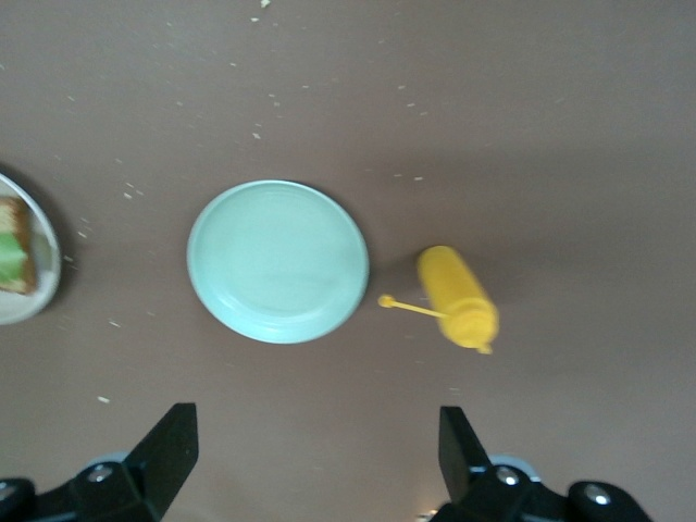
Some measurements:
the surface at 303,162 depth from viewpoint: 17.9 inches
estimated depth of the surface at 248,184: 17.2 inches
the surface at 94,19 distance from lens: 15.8 inches
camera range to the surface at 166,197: 18.5 inches
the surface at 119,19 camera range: 15.8 inches
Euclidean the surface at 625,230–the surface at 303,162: 14.9 inches
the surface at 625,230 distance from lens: 19.1 inches
